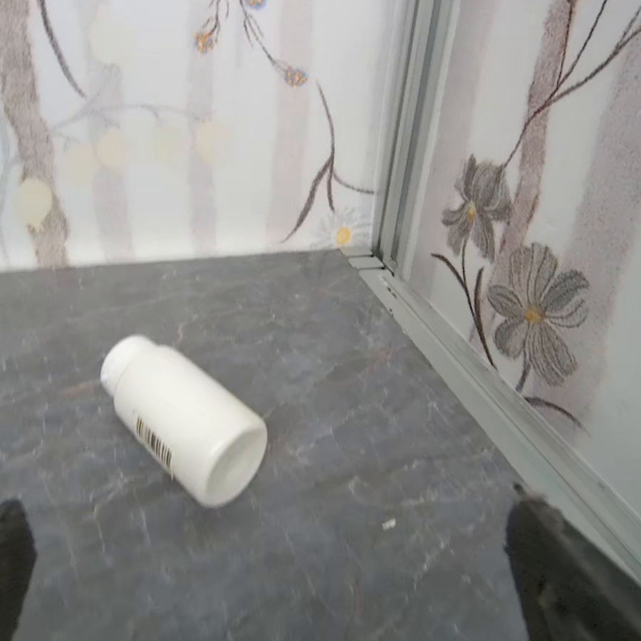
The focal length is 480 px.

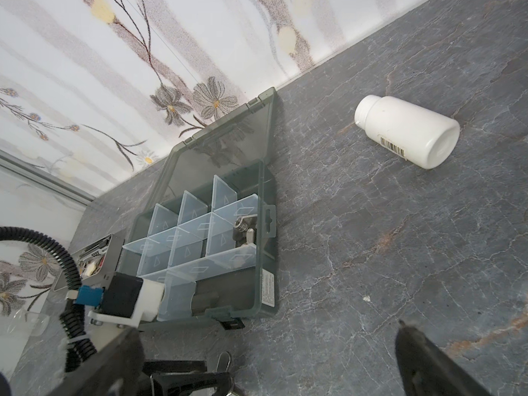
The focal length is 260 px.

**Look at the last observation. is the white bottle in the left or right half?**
right

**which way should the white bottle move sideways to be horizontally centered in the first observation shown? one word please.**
right

